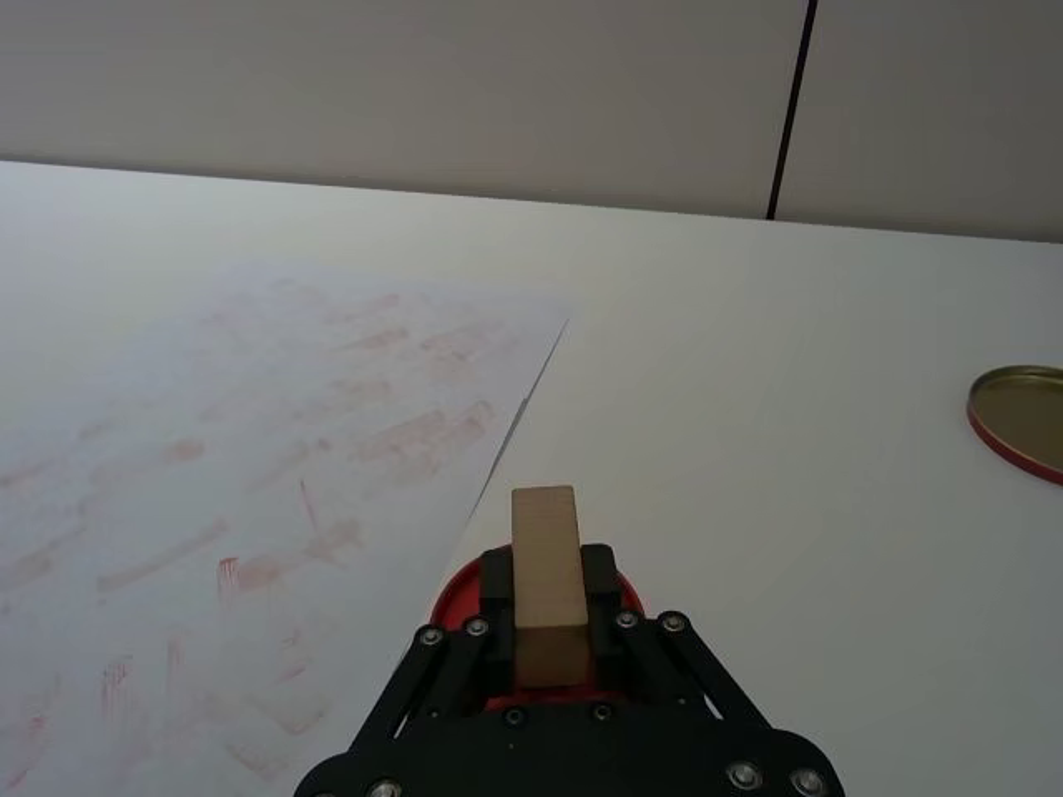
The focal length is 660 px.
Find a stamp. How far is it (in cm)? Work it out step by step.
Pixel: (545, 563)
Opposite edges: (547, 487), (554, 686)
Span in pixels = sqrt((554 - 547)^2 + (686 - 487)^2) = 199 px
Physical span: about 5.1 cm
Distance from the camera = focal length * physical span / span in pixels = 660 * 5.1 / 199 = 16.9 cm
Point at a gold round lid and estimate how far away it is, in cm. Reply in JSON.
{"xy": [1022, 419], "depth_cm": 25.2}
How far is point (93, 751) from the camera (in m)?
0.18
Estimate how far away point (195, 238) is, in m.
0.41
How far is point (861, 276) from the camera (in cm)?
33.4
